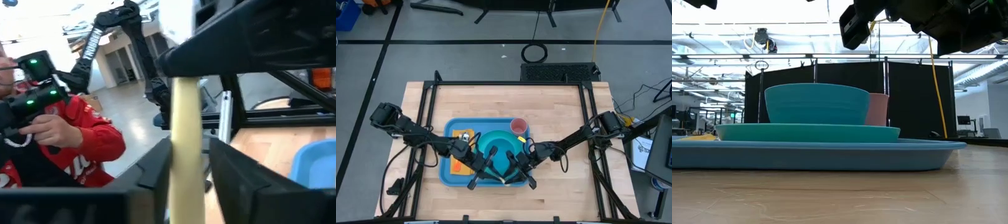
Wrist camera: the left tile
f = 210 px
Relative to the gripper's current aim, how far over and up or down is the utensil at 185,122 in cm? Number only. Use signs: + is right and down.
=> -0.2, -1.4
